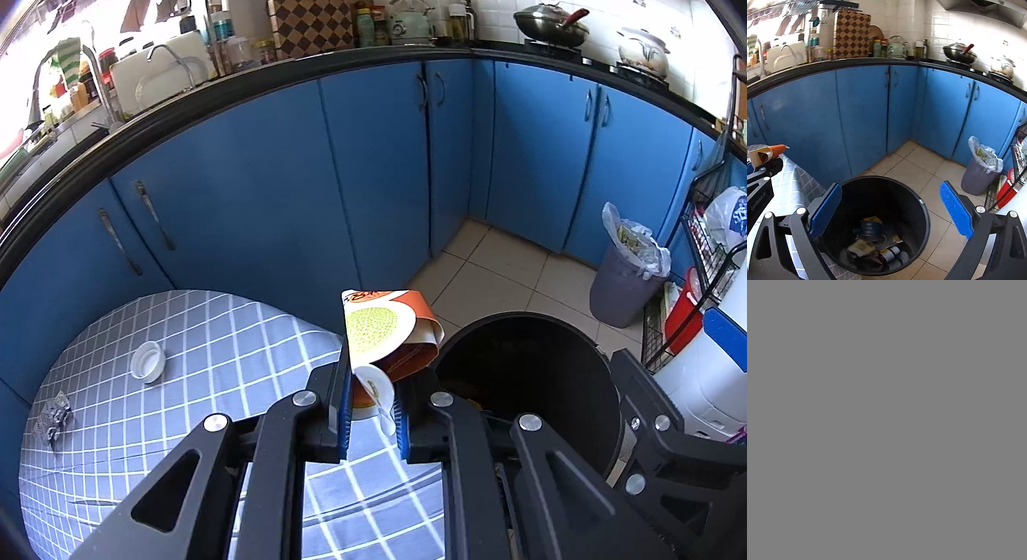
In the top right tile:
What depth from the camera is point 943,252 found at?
0.48 metres

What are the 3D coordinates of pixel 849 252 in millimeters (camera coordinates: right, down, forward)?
(-113, 324, 269)

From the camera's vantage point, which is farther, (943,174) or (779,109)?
(943,174)

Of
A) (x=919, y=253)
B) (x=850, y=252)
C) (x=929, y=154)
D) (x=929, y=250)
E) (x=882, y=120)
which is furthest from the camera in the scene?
(x=929, y=154)

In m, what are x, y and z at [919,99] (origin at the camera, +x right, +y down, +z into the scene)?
(0.272, -0.348, 1.065)

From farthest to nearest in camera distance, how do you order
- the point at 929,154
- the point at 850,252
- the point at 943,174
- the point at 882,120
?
the point at 929,154 > the point at 943,174 > the point at 882,120 > the point at 850,252

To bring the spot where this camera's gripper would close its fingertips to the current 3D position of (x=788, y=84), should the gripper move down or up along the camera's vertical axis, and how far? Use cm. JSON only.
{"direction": "up", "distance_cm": 25.1}

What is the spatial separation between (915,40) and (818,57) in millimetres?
979

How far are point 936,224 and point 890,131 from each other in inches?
28.69

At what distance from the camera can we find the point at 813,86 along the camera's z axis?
44.6 centimetres

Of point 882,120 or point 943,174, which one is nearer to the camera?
point 882,120

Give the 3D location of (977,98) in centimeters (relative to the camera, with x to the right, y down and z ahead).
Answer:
(62.7, -29.9, 73.1)

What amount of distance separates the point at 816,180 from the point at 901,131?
2.545 feet

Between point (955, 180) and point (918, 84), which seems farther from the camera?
point (918, 84)

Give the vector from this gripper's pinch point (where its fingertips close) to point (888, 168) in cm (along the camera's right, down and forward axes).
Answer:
(0.5, 18.3, 90.7)

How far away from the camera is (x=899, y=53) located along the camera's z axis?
40.80 inches

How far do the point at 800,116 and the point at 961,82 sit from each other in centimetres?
97.0

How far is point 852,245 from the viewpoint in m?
0.29

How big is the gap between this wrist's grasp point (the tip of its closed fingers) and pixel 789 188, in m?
0.18

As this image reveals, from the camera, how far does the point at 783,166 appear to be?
21.1 centimetres

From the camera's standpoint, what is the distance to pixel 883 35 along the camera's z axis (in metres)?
1.10

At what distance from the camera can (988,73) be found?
2.553 ft

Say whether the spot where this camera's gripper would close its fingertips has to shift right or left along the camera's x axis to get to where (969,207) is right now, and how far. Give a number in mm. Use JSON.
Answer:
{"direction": "right", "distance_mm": 49}

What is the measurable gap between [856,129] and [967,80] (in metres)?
0.80

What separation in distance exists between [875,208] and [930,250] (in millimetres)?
494

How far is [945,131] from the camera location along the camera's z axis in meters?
1.02

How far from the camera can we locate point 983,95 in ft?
2.27
